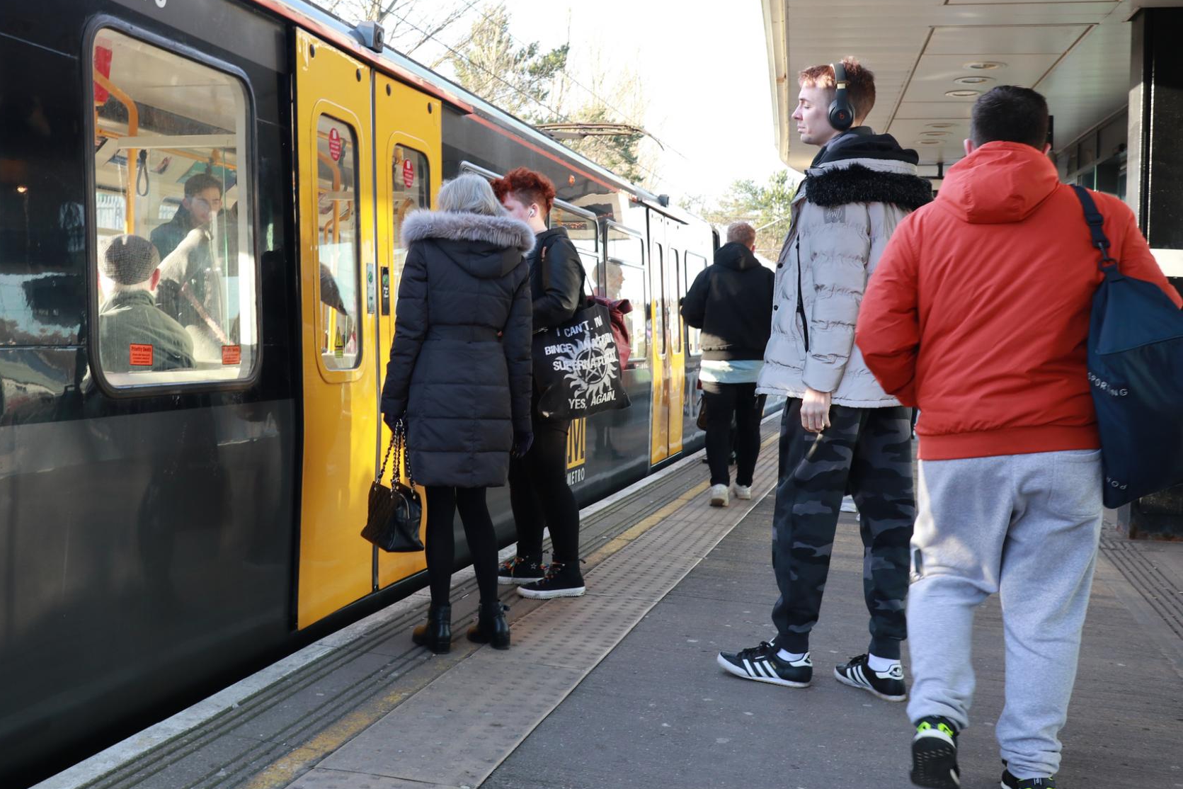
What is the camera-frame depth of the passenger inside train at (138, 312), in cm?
362.3
